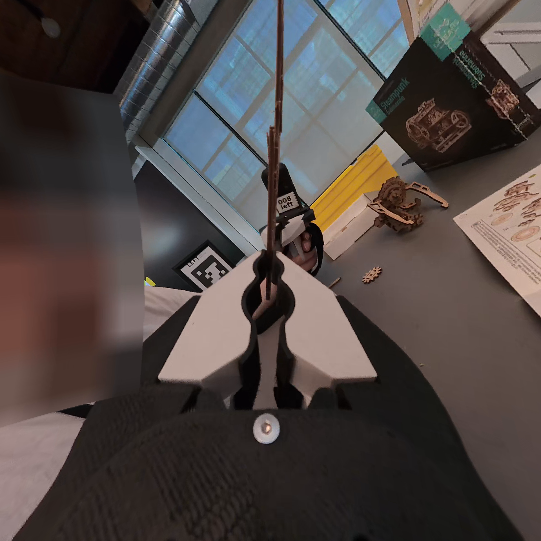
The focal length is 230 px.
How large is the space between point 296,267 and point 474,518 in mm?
90

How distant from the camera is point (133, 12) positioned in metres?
2.316

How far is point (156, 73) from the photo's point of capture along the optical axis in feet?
7.137

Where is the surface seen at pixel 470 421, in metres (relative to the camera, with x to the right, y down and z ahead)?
(0.102, 0.077, 0.116)

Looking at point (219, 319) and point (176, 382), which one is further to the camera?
point (219, 319)

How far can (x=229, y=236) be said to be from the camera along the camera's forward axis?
9.930 feet

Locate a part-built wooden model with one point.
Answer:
(395, 208)

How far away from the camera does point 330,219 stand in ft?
2.110

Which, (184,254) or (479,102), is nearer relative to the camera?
(479,102)

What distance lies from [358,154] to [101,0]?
2910 mm

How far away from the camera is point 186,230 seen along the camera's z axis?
66.29 inches

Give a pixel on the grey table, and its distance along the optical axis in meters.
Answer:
(424, 307), 0.195 meters

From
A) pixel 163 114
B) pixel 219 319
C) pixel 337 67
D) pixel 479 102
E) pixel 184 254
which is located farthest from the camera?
pixel 163 114

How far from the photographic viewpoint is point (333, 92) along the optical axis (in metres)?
2.661

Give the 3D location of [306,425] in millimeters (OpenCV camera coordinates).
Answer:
(8, 35, 51)

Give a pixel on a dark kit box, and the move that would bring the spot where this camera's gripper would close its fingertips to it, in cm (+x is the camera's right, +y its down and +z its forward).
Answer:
(456, 96), offset (22.6, -19.6, 12.0)

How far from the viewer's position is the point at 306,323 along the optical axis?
0.269 feet

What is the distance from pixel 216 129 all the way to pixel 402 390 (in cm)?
350.2

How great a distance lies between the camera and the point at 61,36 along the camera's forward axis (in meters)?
2.040

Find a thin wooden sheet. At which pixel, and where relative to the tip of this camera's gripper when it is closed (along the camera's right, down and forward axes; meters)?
[278, 88], offset (0.007, -0.121, 0.014)

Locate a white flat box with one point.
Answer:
(345, 225)

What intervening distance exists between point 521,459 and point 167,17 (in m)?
3.126

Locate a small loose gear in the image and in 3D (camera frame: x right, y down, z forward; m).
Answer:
[372, 275], at (0.135, 0.007, 0.302)
